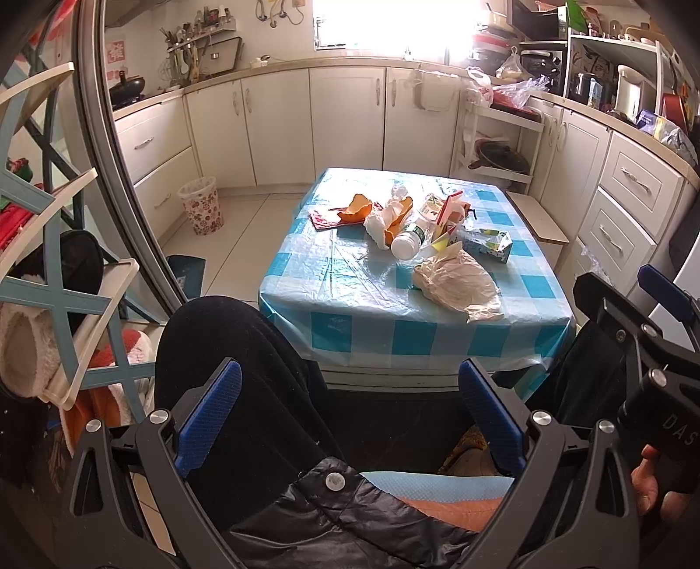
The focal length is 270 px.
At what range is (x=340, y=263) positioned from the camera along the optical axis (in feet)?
1.348

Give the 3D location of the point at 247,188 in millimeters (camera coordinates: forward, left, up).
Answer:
(1470, 610, 575)

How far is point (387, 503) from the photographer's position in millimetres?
152

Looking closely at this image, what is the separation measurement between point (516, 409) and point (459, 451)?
59.6 cm

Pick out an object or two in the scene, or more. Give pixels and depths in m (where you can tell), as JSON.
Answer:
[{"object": "crumpled pale plastic bag", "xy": [457, 282], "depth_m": 0.338}, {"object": "blue checked cloth", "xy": [341, 298], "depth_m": 0.357}, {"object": "green drink carton", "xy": [490, 245], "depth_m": 0.403}, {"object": "blue-and-white shelf rack", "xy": [48, 272]}, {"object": "floral wastebasket", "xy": [201, 206], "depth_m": 1.131}, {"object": "red wrapper", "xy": [322, 218], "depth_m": 0.505}]

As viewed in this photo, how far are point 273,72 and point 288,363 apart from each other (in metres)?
1.371

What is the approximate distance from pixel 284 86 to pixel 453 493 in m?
1.525

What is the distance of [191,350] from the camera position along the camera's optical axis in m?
0.186

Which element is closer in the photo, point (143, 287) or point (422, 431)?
point (143, 287)

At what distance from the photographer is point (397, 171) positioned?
4.345 feet

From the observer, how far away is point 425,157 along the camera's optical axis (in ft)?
4.093

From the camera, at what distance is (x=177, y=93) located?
955 mm

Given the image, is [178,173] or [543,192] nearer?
[543,192]

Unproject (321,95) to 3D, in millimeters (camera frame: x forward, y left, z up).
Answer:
(1074, 134, 918)

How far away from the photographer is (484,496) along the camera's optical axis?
0.667ft

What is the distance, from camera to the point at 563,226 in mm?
815

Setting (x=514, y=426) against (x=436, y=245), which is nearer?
(x=514, y=426)

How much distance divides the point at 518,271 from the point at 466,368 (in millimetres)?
385
